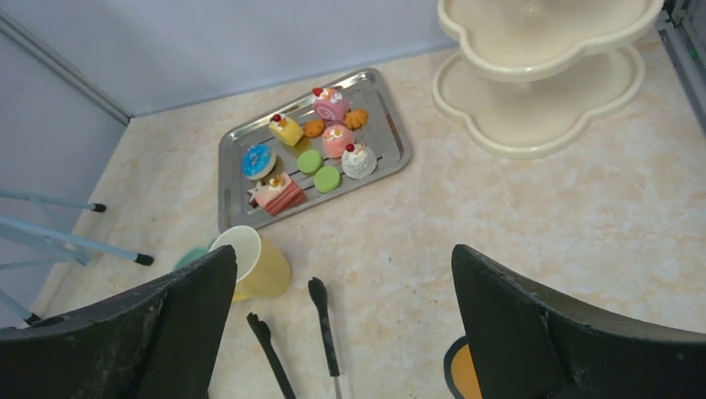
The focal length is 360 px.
<question>Set the gripper width for the pink cake at pixel (331, 105): how wide is it, in mm? Leave out the unit.</question>
<answer>61</answer>
<question>Compute the depth of the pink cake at pixel (331, 105) in camera coordinates. In mm, please. Leave out the unit.</question>
<answer>624</answer>
<question>what depth is the metal tray at pixel (361, 86) at
In mm, please. Leave out the unit.</question>
<answer>677</answer>
